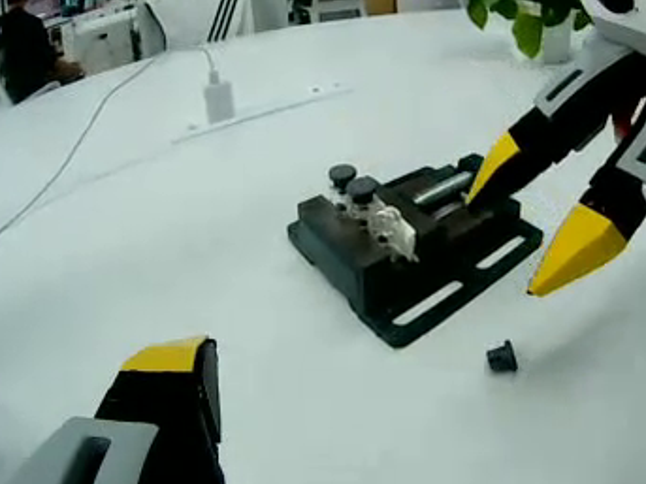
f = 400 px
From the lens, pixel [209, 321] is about 0.254 meters away.
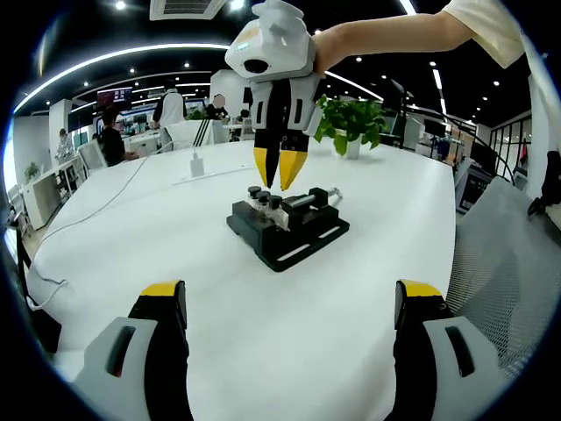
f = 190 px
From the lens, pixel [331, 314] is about 0.150 meters away.
